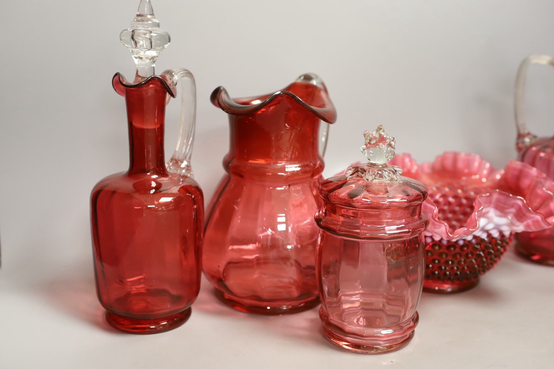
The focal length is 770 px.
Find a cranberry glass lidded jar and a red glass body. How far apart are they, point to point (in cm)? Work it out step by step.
Cranberry glass lidded jar: pixel (371, 252), depth ≈ 60.3 cm
Red glass body: pixel (146, 227), depth ≈ 62.1 cm
Difference in the image plane ≈ 18.0 cm
Depth difference = 62.1 - 60.3 = 1.8 cm
Distance = √(difference in the image plane² + depth difference²) = √(18.0² + 1.8²) = 18.1 cm
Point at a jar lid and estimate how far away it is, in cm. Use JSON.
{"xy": [373, 180], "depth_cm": 60.3}
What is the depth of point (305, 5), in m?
0.813
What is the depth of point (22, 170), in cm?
75.1
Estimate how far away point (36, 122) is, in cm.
74.1
